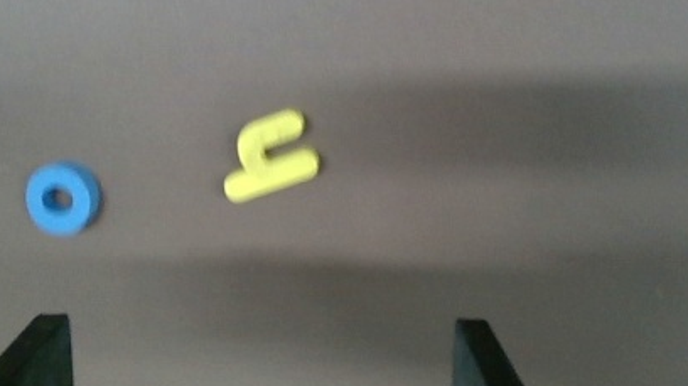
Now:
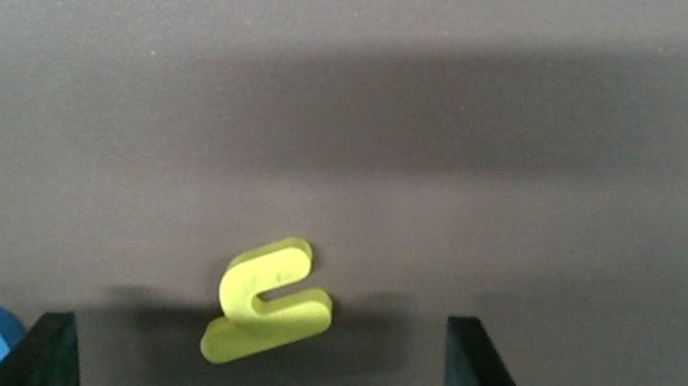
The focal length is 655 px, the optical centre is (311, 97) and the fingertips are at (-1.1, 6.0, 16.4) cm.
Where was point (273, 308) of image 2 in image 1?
[275, 162]
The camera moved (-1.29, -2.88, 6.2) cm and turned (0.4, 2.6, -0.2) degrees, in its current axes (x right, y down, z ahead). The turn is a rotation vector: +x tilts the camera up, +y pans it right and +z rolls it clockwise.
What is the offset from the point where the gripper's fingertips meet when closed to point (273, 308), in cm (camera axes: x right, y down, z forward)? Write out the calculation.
Match in image 1: (275, 162)
Lens distortion: small
With the camera's turn undone = (275, 162) rotated by (-0.4, -2.6, 0.2) degrees = (245, 167)
Parallax in y = 167 - 308 = -141 px
Pixels from centre = 167 - 97 = 70 px
Depth = (focal length × move down - pixels from centre × move ahead) / parallax = (655 × (-2.88) - 70 × 6.2) / (-141) = (-1886.4 - 434) / (-141) = -2320.4 / (-141) = 16.5 cm
Right of the camera = (x - centre x) × depth / focal length = (273 - 311) × 16.5 / 655 = -1.0 cm
Down from the camera = (y - centre y) × depth / focal length = (308 - 97) × 16.5 / 655 = 5.3 cm
Offset = (right, down, depth) - fingertips = (-1.0, 5.3, 16.5) - (-1.1, 6.0, 16.4) = (0.1, -0.7, 0.1) cm
If I closed now, would that point be between the fingertips? yes
